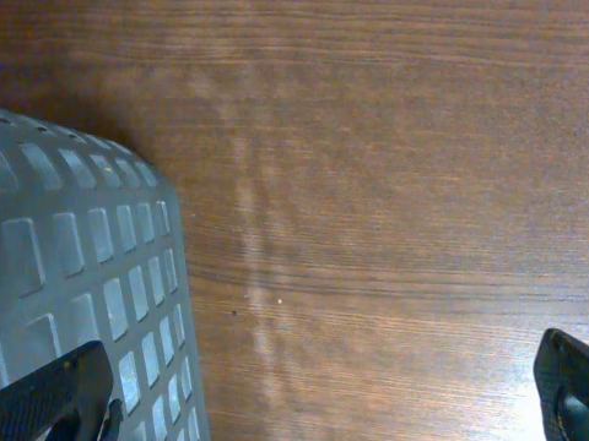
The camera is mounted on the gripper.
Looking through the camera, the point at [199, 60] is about 290 mm away.
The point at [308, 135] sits 282 mm from the camera.
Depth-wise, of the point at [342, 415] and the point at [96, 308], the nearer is the point at [96, 308].
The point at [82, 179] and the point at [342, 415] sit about 248 mm from each other.
